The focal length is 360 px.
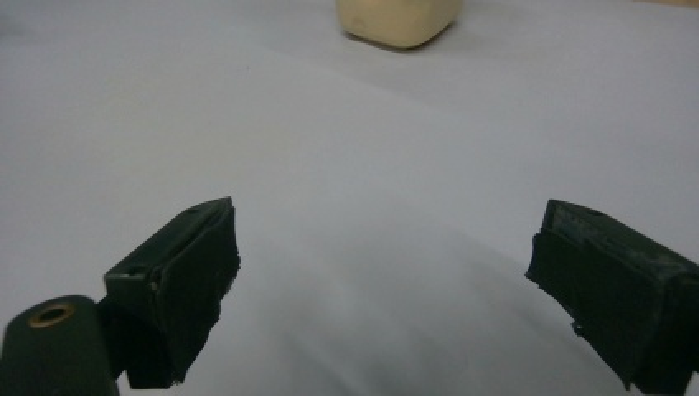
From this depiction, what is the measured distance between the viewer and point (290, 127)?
0.216 metres

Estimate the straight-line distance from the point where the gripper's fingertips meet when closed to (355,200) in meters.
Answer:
0.062

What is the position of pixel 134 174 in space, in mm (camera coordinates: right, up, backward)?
(-119, 13, -198)

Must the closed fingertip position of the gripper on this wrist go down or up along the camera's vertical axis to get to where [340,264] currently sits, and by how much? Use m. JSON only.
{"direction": "down", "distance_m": 0.022}

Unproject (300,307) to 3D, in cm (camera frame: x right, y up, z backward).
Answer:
(-1.9, -4.3, -14.0)

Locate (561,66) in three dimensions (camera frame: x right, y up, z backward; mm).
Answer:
(143, 88, -240)

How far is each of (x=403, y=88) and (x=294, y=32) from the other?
12.8 centimetres

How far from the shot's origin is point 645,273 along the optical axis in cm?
6.1

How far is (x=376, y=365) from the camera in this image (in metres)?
0.124

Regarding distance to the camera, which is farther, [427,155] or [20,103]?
[20,103]

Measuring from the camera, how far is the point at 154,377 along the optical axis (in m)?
0.065

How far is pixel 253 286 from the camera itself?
0.484ft

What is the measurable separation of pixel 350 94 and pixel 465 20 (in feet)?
0.463

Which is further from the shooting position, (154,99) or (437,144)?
(154,99)

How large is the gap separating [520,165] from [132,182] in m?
0.205

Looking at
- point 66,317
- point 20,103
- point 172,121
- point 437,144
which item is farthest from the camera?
point 20,103

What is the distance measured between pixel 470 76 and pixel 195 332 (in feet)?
0.754

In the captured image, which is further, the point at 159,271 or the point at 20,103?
the point at 20,103

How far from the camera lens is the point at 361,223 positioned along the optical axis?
0.165m

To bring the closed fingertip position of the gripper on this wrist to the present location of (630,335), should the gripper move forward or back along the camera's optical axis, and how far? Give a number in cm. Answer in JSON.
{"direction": "back", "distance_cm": 4.8}

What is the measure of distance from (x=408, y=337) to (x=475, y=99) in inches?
6.15

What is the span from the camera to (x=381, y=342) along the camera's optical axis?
12.9cm

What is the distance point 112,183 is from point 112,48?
0.182 m

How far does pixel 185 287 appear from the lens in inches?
2.65

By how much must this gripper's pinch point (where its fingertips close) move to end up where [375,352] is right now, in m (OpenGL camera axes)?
(0.000, -0.048, -0.014)

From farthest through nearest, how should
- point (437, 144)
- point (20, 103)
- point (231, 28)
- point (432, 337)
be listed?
point (231, 28) → point (20, 103) → point (437, 144) → point (432, 337)

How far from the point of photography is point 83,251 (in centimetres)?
16.5
